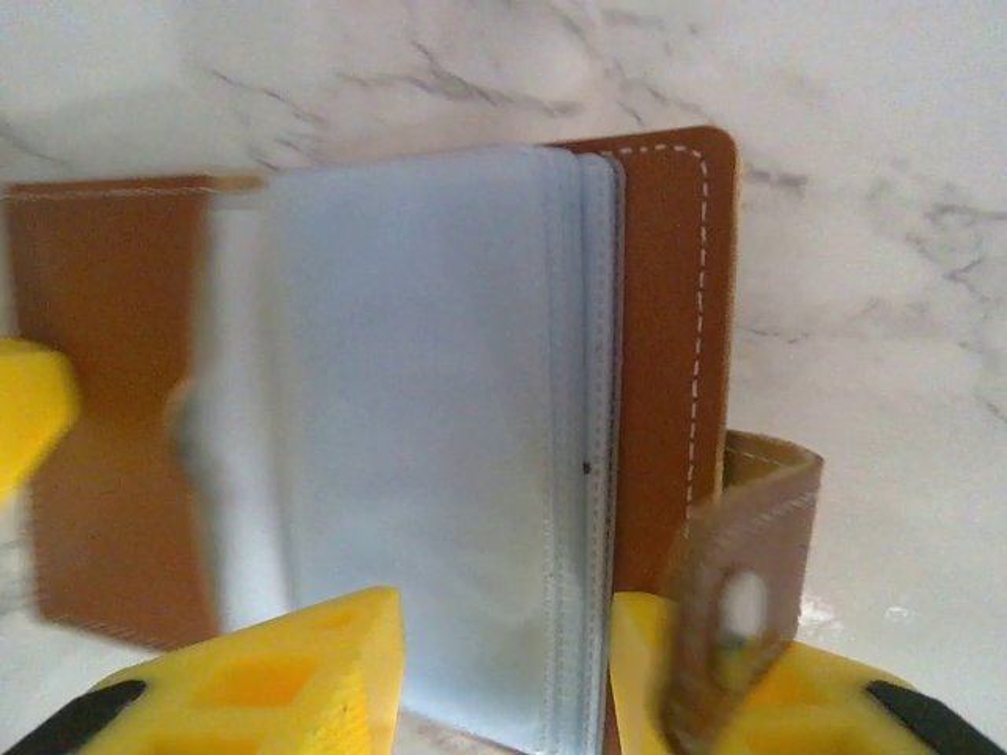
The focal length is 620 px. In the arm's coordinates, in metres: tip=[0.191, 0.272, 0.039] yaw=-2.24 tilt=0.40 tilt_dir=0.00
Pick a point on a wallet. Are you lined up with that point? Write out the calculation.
Wallet: pixel (431, 376)
Where the gripper would land: (518, 601)
Offset right in the image ≈ -0.015 m
Offset up in the image ≈ 0.037 m
Image right, in the arm's axes = (cos(yaw), sin(yaw)) = (cos(-2.24), sin(-2.24)) = (-0.620, -0.784)
Image up, in the arm's axes = (-sin(yaw), cos(yaw)) = (0.784, -0.620)
Move = offset right × image right + offset up × image up = -0.015 × (-0.620, -0.784) + 0.037 × (0.784, -0.620) = (0.038, -0.011) m
Goal = tip + move = (0.191, 0.272) + (0.038, -0.011) = (0.229, 0.261) m
Length of the move = √(0.038² + (-0.011)²) = 0.040 m
Lined up (within 0.02 m)? 0.040 ≥ 0.02, so no
